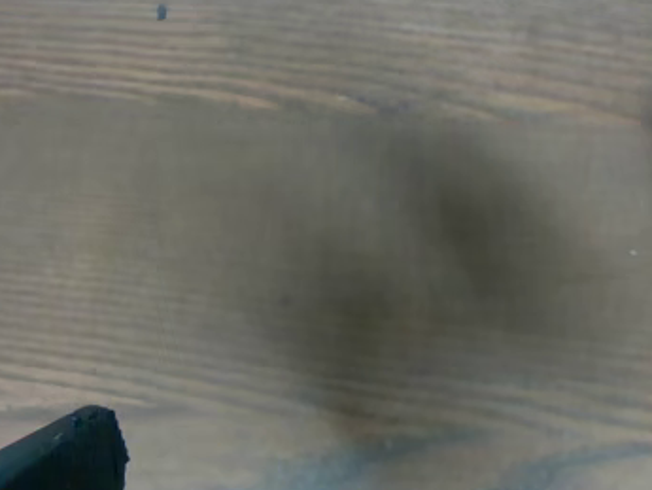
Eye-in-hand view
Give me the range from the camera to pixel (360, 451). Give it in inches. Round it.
The camera is 12 in from pixel (360, 451).
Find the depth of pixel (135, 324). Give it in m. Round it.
Roughly 0.34 m from the viewpoint.
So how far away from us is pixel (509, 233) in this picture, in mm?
Roughly 332 mm from the viewpoint.
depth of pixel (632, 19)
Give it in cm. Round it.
Roughly 38 cm from the viewpoint.
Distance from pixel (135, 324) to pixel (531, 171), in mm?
Roughly 235 mm in a straight line.
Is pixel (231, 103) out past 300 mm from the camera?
Yes
